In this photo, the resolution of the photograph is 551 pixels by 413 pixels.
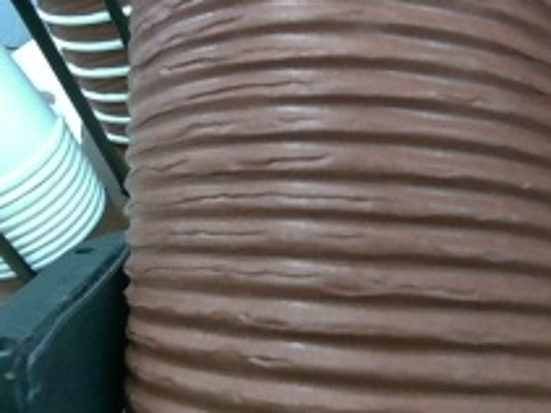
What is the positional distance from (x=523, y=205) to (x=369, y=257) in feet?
0.060

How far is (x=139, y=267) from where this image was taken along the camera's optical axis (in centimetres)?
7.2

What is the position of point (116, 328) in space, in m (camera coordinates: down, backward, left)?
(0.016, -0.078, 0.021)

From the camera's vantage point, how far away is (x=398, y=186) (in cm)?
5.6

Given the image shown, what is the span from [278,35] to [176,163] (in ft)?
0.064

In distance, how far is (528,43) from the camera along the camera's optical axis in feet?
0.200

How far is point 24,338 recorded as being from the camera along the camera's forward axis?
6.4 centimetres

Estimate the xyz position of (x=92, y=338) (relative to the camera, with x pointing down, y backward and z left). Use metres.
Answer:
(0.017, -0.073, 0.023)

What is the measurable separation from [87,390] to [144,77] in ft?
0.134

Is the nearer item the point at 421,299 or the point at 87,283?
the point at 421,299

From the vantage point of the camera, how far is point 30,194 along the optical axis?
24.9 centimetres

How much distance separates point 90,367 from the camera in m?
0.072

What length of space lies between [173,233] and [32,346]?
1.9 centimetres

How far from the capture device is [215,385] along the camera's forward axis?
0.187 ft

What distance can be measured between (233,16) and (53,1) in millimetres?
240

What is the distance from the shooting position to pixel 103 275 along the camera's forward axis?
3.13 inches

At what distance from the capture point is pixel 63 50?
0.298m

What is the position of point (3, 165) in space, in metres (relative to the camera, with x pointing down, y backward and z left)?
(-0.016, -0.240, 0.108)

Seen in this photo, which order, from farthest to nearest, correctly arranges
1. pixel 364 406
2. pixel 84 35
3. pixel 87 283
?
pixel 84 35, pixel 87 283, pixel 364 406

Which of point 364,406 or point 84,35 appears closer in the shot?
point 364,406

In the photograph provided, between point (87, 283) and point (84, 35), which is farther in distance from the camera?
point (84, 35)

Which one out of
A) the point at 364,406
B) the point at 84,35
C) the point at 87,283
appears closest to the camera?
the point at 364,406

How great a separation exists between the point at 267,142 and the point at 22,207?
0.214 m
